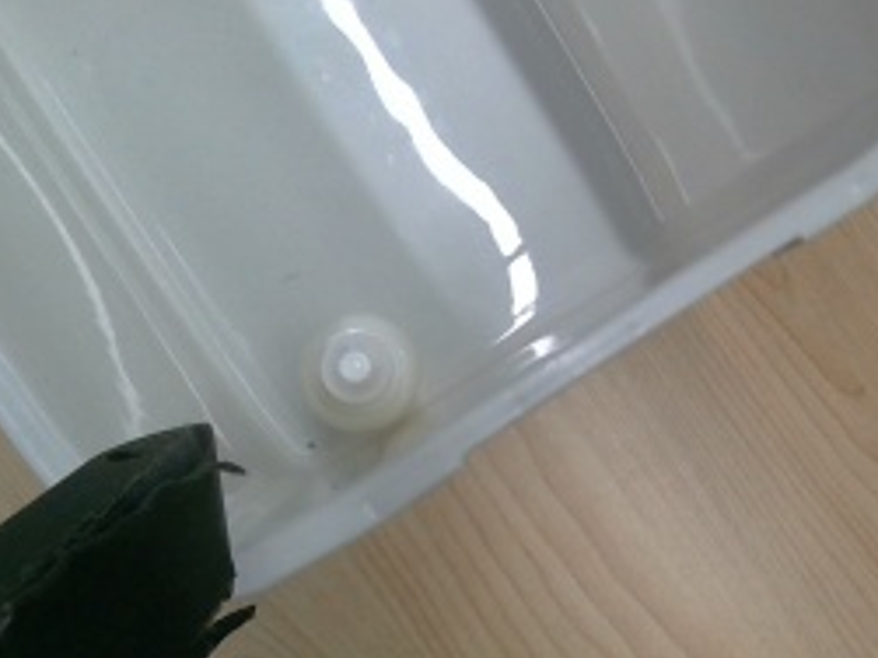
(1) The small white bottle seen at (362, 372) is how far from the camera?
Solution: approximately 24.1cm
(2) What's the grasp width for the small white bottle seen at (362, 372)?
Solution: approximately 3.4cm
